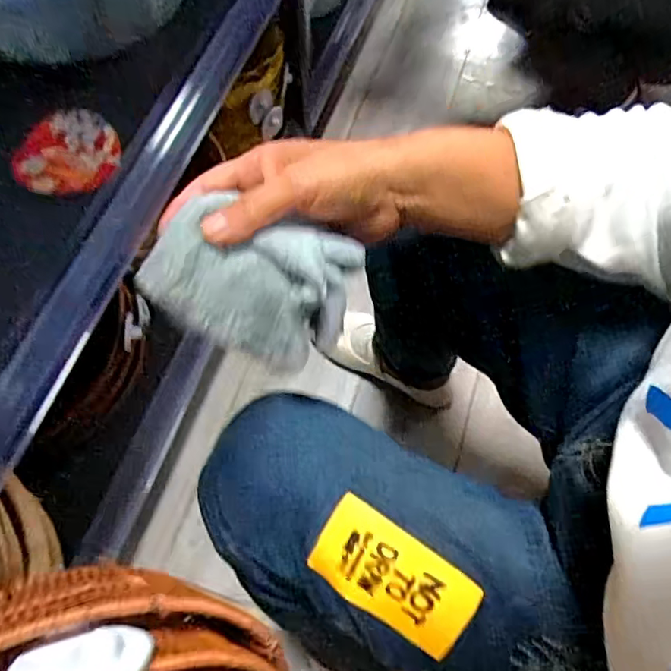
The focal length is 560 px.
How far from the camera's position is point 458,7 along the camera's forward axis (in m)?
1.328

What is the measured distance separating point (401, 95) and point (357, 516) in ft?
3.682

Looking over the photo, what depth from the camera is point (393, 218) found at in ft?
1.086

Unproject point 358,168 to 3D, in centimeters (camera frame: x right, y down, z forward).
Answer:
(1.3, -9.2, 31.3)

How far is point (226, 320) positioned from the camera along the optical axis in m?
0.321

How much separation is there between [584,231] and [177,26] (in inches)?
20.30

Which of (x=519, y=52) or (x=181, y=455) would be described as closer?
(x=181, y=455)

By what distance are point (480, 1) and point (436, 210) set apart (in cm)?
128.0

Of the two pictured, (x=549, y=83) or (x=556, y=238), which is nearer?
(x=556, y=238)

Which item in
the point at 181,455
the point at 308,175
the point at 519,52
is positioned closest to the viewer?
the point at 308,175

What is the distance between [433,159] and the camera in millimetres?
322

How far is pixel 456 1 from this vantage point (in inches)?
51.92

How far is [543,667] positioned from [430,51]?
4.333 feet

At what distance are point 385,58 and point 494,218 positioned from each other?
1075 mm

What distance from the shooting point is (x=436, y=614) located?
321mm

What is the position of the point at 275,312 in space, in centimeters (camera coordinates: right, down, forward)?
(-3.4, -1.3, 32.0)

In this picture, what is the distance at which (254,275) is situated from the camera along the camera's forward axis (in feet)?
1.016

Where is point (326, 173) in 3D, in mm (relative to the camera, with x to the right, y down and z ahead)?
(-5, -88, 306)

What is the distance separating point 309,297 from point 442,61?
1.186 meters

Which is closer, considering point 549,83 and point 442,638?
point 442,638

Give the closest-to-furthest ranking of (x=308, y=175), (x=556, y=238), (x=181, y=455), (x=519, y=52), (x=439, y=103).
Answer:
1. (x=308, y=175)
2. (x=556, y=238)
3. (x=181, y=455)
4. (x=519, y=52)
5. (x=439, y=103)

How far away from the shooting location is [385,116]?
1.236m

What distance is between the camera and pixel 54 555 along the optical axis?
1.796 ft
